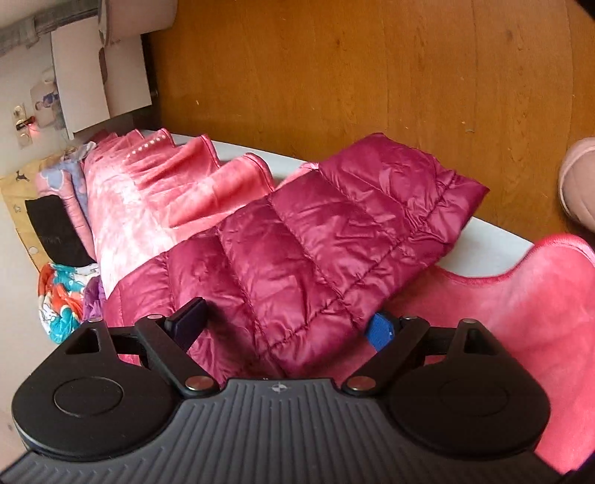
How far does the camera sit from the surface at [66, 135]?

About 1028 mm.

How far does the camera sit from the surface at [456, 117]?

About 349 mm.

How far does the camera sit from the surface at [63, 251]?

About 928 mm.

How far does the camera sit from the surface at [355, 26]?

About 366 mm.

